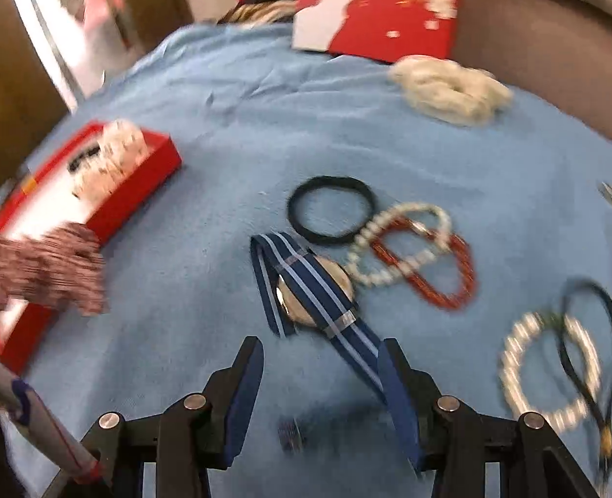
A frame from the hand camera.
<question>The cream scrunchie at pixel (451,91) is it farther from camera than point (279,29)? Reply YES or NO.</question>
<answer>NO</answer>
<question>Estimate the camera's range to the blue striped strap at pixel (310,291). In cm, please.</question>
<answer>about 14.6 centimetres</answer>
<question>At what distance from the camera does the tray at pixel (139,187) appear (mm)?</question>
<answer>about 218 millimetres</answer>
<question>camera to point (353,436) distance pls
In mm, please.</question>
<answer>about 113 millimetres</answer>
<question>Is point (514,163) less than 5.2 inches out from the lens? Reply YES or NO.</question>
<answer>NO</answer>
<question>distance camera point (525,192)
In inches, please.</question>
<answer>about 6.8 inches</answer>
